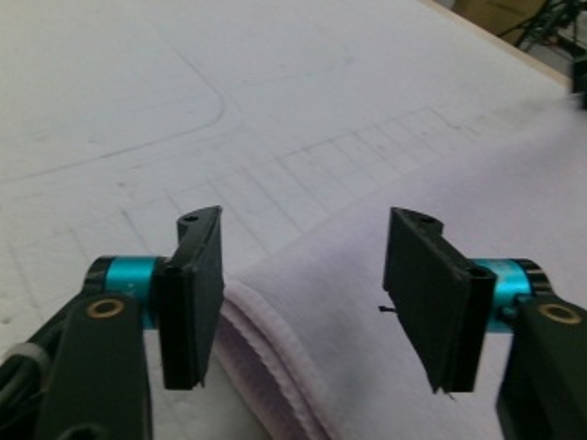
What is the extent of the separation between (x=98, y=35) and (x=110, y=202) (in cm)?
13.6

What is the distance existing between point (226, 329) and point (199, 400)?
0.101ft

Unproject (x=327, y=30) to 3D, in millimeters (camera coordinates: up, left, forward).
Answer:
(154, -27, 323)

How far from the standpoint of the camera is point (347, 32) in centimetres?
33.4

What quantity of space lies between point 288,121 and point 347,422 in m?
0.16

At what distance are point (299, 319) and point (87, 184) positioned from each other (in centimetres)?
10.3

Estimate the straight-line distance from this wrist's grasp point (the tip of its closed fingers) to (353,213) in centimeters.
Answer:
6.4

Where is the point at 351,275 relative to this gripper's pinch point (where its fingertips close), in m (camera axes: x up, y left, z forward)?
(-0.013, -0.017, 0.023)

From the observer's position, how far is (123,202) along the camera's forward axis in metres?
0.15

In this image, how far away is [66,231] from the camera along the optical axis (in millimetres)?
134

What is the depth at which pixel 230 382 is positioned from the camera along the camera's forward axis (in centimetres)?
10.0

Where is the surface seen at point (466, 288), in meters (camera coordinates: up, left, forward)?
(-0.012, -0.031, 0.074)

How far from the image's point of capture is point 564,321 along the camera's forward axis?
0.222 ft

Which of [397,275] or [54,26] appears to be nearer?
[397,275]

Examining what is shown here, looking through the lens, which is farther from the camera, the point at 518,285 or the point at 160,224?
the point at 160,224

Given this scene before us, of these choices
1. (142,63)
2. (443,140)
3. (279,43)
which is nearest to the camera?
(142,63)

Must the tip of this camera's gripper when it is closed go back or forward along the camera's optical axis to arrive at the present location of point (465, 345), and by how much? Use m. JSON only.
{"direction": "back", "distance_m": 0.038}

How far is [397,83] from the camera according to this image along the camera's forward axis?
291mm

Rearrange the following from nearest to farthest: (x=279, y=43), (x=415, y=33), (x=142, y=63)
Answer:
(x=142, y=63)
(x=279, y=43)
(x=415, y=33)

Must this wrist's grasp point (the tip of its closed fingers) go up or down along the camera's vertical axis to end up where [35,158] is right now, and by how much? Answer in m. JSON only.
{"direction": "up", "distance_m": 0.031}

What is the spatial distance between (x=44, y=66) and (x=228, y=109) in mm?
95

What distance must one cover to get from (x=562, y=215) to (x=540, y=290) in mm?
184

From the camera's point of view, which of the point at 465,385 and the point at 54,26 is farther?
the point at 54,26

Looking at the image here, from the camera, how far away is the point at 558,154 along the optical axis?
259 mm

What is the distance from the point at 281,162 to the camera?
193 mm

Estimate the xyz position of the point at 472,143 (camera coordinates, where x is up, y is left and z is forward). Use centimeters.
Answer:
(4.8, -11.3, 26.1)

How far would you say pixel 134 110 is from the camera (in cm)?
18.8
